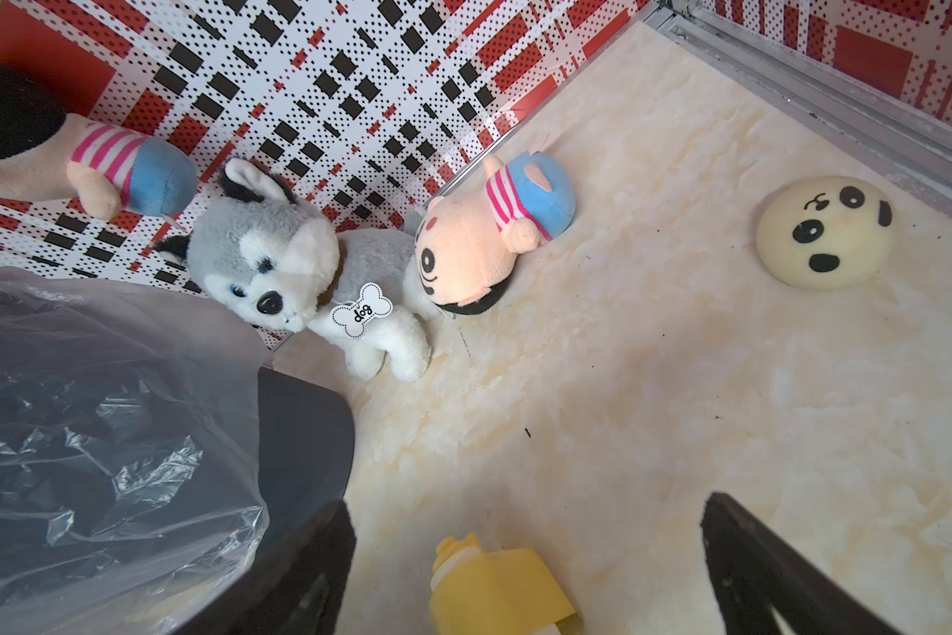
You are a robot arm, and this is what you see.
1. how much sideways and how much vertical for the gripper to target the yellow sharpener
[a] 1 cm to the left / 14 cm down
[b] 1 cm to the left / 14 cm up
[a]
